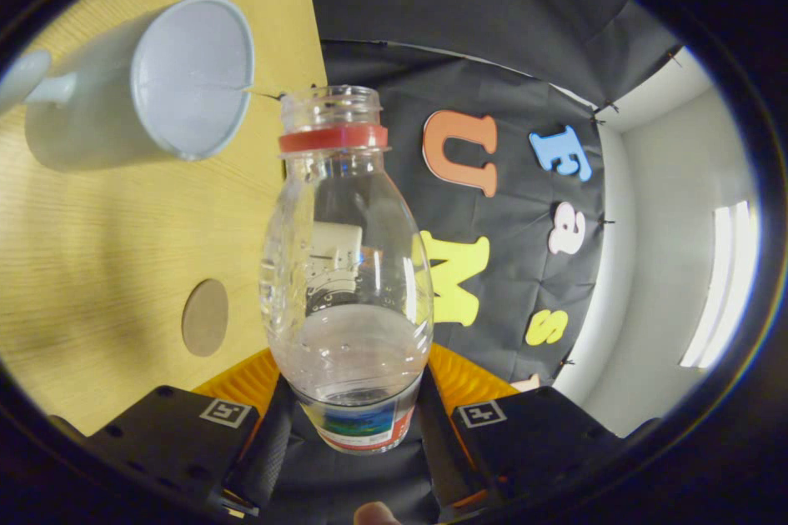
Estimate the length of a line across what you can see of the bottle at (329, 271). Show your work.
Real span ≈ 5.7 cm
Endpoints: (260, 277), (428, 263)
Span in pixels = √((428 − 260)² + (277 − 263)²) = 169 px
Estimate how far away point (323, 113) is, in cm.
7.6
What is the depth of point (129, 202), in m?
0.192
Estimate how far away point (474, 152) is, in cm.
85.2
